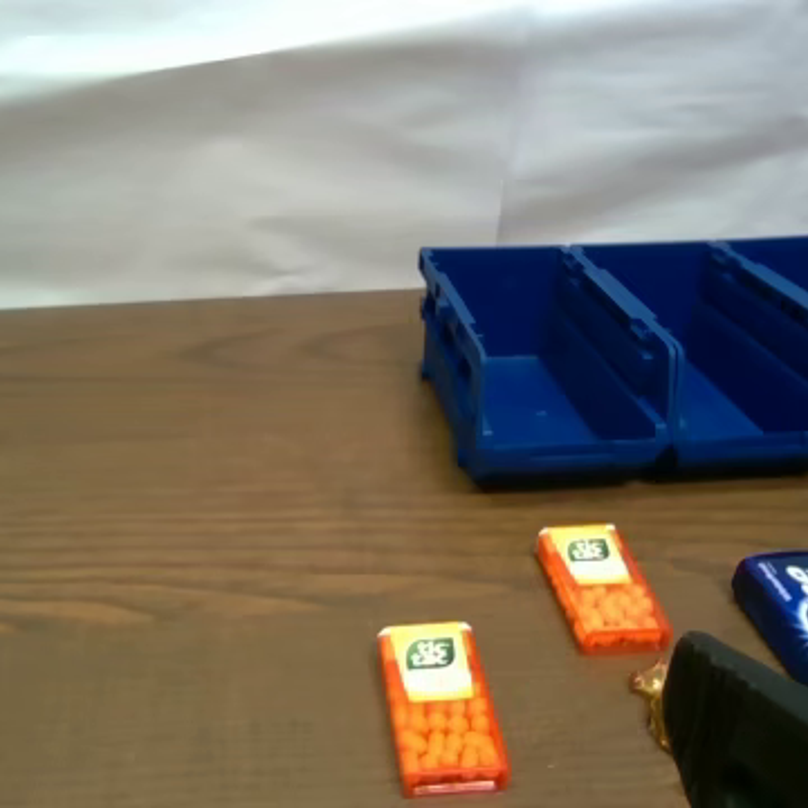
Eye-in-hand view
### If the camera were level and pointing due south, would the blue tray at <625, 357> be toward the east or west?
west

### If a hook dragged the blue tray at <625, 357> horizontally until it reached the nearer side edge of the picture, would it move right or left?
right

